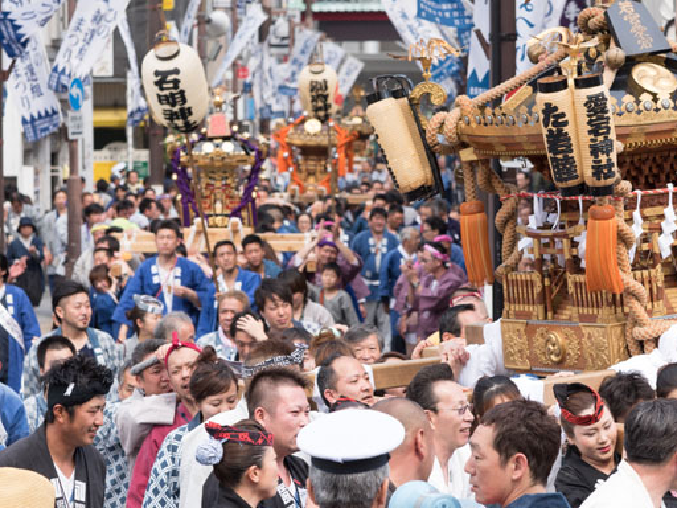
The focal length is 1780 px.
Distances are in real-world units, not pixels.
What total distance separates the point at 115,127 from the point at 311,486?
61440 millimetres

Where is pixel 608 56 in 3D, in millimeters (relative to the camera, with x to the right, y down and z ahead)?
(1354, -990, 8866)

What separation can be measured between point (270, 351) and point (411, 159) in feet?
5.40

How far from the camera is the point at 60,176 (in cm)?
4744

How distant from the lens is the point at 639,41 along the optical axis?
9.02 m

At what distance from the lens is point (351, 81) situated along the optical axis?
1740 inches

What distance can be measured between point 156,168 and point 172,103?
51.0 ft

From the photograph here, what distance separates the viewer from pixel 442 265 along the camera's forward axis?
1475 cm

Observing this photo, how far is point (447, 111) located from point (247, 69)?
5059cm

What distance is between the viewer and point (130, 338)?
13557 millimetres

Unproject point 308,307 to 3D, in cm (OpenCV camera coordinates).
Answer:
(-22, 40, 1333)

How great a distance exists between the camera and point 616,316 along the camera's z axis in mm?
8798

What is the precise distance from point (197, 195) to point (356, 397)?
7835 millimetres

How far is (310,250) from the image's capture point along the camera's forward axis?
1758 cm

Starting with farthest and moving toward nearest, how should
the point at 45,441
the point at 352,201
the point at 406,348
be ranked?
the point at 352,201
the point at 406,348
the point at 45,441

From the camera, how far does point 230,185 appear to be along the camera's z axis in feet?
76.9

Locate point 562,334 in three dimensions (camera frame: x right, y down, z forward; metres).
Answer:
(1.13, 0.41, 8.99)

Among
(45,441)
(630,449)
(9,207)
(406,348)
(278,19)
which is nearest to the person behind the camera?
(630,449)

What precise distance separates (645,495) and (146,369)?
3.56m

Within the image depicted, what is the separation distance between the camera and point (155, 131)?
33.7 meters

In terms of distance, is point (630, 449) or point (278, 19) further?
point (278, 19)

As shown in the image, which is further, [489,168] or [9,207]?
[9,207]
